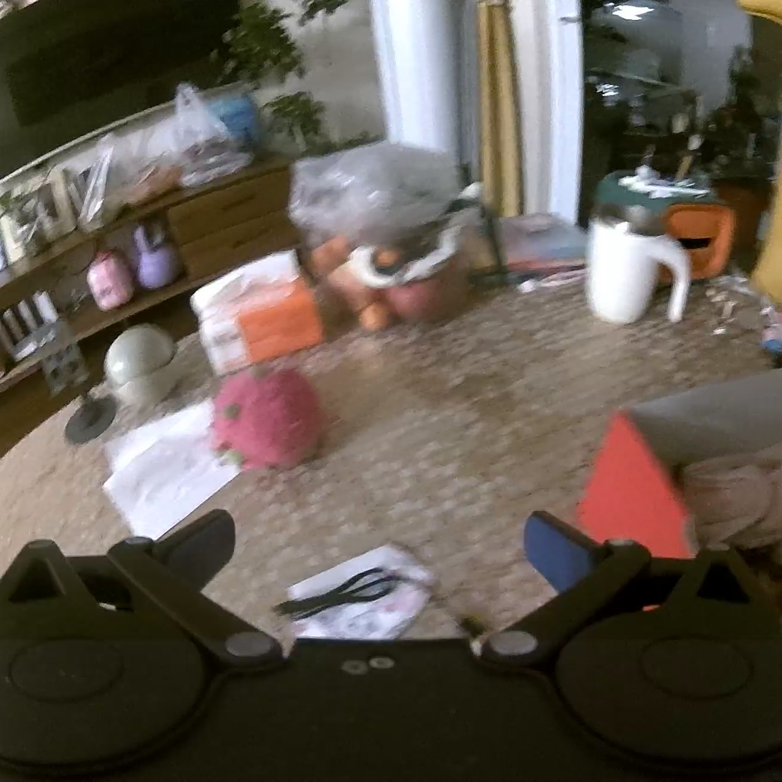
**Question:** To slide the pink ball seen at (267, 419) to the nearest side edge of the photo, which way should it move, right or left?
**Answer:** left

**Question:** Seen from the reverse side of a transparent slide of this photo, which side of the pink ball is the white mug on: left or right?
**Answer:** left

